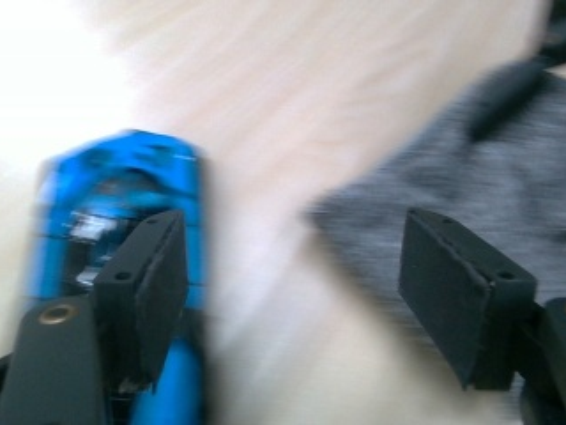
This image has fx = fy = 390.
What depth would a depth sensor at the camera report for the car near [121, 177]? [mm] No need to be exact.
162

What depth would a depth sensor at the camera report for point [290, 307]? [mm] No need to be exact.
160

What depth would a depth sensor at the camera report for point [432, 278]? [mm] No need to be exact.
83

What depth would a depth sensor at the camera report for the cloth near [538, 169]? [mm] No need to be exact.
179

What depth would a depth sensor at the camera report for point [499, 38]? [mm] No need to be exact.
278

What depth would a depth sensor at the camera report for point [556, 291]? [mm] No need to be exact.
161

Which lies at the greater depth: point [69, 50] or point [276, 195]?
point [69, 50]

